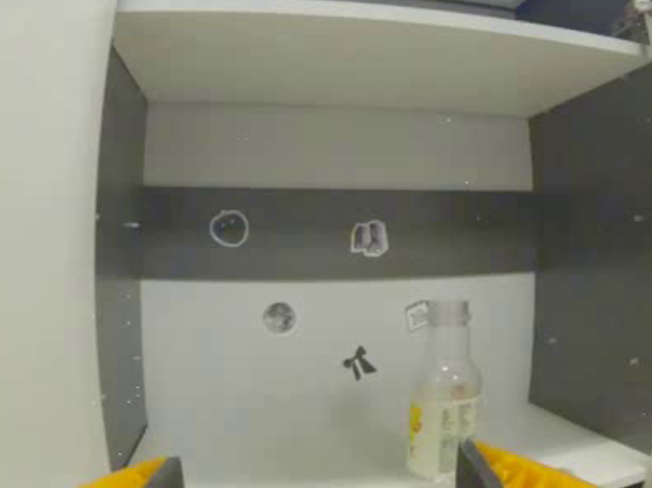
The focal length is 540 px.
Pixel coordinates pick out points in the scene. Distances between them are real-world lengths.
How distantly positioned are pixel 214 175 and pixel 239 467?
1.209 feet

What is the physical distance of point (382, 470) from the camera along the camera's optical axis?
0.51 meters

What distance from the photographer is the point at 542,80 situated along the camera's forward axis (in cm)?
51.7

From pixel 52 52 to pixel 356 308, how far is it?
19.19 inches

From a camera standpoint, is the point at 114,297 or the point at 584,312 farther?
the point at 584,312

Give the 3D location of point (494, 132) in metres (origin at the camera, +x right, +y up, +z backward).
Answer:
(0.224, 0.163, -0.664)

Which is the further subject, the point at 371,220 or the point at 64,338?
the point at 371,220

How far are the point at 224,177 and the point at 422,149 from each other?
24.7 centimetres

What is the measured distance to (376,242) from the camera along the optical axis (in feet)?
2.10

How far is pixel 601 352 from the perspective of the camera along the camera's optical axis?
53.2 centimetres

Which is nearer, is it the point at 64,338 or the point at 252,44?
the point at 64,338

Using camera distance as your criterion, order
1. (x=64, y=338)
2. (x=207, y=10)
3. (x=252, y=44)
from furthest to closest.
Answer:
1. (x=252, y=44)
2. (x=207, y=10)
3. (x=64, y=338)

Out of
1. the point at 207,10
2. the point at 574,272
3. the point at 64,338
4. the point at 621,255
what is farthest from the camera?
the point at 574,272

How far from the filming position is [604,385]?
1.707 feet

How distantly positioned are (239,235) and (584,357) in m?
0.44

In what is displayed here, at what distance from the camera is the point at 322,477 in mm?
489

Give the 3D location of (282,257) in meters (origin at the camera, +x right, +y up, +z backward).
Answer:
(-0.050, -0.018, -0.618)

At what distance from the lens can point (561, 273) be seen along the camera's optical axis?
24.32 inches

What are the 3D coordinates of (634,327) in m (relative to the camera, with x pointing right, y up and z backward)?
(0.316, -0.105, -0.479)

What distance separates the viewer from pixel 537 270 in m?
0.67

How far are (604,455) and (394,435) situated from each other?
0.25 metres

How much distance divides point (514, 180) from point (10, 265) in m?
0.62

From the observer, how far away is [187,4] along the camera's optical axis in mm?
357
